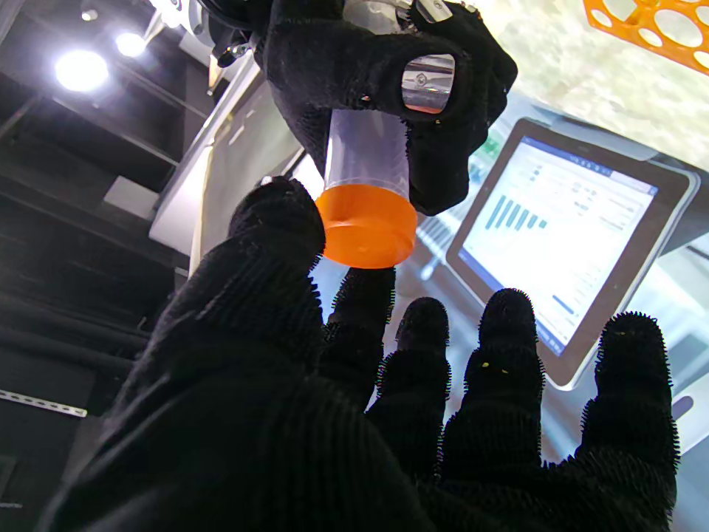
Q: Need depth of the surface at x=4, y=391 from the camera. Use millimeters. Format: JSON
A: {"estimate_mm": 2170}
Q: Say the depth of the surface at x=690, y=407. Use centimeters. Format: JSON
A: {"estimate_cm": 47.6}
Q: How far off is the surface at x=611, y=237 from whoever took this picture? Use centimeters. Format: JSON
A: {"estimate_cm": 63.6}
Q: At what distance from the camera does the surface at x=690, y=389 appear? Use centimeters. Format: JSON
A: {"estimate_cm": 48.3}
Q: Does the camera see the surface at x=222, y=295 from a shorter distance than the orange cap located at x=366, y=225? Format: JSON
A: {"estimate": true}
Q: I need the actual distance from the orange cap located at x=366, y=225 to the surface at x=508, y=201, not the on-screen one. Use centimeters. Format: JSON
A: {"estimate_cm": 77.7}
